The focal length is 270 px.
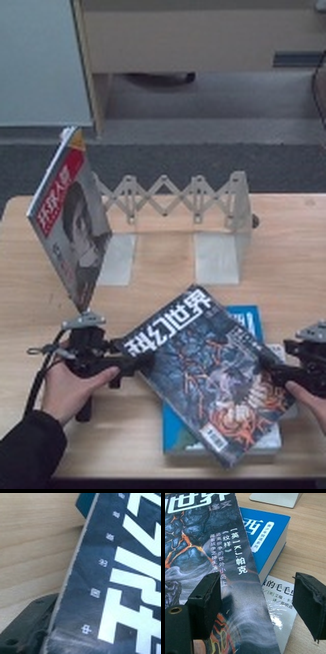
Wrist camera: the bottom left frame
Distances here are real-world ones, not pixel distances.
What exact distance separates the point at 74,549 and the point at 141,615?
3.76 inches

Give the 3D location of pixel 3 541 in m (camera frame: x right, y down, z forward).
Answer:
(-0.038, -0.016, 0.149)

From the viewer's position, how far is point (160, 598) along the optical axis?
8.1 centimetres

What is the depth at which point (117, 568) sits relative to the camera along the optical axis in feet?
0.271

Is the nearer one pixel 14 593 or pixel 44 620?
pixel 44 620

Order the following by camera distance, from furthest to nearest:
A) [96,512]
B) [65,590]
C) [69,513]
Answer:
[69,513] > [96,512] > [65,590]

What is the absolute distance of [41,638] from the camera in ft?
0.246

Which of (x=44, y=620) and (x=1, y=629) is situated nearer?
(x=44, y=620)

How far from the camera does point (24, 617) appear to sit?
8.2 cm

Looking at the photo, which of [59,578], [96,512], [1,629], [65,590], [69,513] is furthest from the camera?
[69,513]

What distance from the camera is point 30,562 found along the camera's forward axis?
0.147 metres

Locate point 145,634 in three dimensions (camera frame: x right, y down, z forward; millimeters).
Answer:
(18, 17, 71)

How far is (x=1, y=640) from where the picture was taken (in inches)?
2.68

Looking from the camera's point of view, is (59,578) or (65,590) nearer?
(65,590)

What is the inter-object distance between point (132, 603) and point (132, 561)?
0.016 meters

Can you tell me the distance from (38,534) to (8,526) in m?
0.016

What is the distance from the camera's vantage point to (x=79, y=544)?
0.279 feet

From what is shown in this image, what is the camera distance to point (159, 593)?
0.270 feet

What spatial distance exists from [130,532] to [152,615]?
0.033 m

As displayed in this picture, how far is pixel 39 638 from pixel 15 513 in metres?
0.106

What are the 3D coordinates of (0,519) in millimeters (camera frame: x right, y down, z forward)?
(-41, -28, 156)

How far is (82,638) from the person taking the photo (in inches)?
2.56
